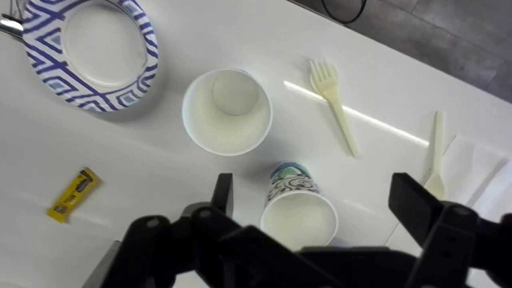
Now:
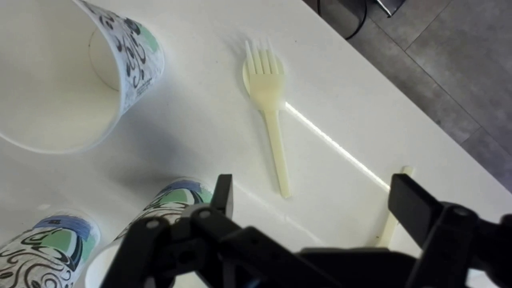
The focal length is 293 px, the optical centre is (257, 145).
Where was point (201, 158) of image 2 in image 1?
[292, 145]
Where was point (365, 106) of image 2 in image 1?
[397, 79]
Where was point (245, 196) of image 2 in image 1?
[327, 163]
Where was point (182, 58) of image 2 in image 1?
[269, 83]
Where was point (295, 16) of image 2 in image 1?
[336, 35]
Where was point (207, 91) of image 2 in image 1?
[288, 99]
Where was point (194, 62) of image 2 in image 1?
[277, 83]
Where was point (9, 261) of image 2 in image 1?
hidden
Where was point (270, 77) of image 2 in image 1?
[328, 79]
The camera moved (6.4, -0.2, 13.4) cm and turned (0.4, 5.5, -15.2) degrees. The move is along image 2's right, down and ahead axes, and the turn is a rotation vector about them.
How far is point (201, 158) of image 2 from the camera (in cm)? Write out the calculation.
In image 1: (292, 145)
Lens distortion: small
Without the rotation = (292, 145) rotated by (-0.4, -5.5, 15.2) degrees = (263, 152)
Disparity in x = 263 - 201 = 62 px
Pixels from centre = 263 - 257 = 6 px
Depth = (focal length × move right - pixels from centre × move ahead) / disparity = (293 × 6.4 - 6 × 13.4) / 62 = (1875.2 - 80.4) / 62 = 1794.8 / 62 = 28.9 cm
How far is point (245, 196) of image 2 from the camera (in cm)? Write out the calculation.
In image 1: (327, 163)
Lens distortion: small
Without the rotation = (327, 163) rotated by (-0.4, -5.5, 15.2) degrees = (291, 178)
Disparity in x = 291 - 245 = 46 px
Pixels from centre = 291 - 257 = 34 px
Depth = (focal length × move right - pixels from centre × move ahead) / disparity = (293 × 6.4 - 34 × 13.4) / 46 = (1875.2 - 455.6) / 46 = 1419.6 / 46 = 30.9 cm
